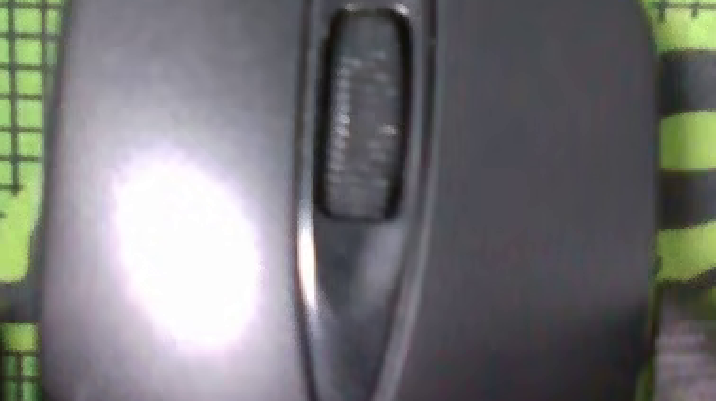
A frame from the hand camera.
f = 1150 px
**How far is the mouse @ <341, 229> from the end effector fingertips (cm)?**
Close to 2.5 cm.

